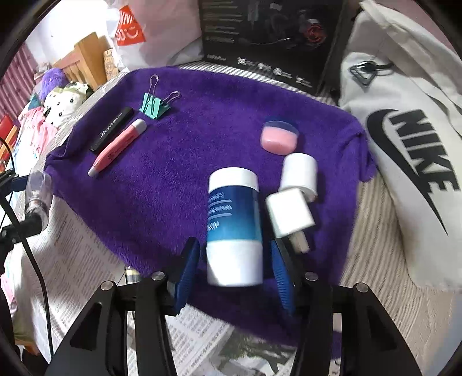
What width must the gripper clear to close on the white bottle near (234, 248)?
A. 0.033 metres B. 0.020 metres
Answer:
A
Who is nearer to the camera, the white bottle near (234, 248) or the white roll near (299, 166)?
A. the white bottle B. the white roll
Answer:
A
